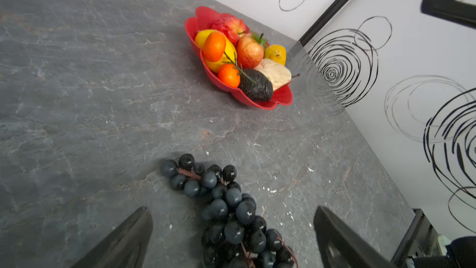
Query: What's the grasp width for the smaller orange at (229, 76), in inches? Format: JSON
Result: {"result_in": 1.5}
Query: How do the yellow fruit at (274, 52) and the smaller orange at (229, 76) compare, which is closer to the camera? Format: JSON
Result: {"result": "smaller orange"}
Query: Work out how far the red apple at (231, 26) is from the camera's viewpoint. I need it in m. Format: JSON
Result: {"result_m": 0.354}
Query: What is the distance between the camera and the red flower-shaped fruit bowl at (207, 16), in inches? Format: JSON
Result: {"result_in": 14.8}
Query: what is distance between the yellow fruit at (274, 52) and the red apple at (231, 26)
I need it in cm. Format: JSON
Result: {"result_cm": 10.9}
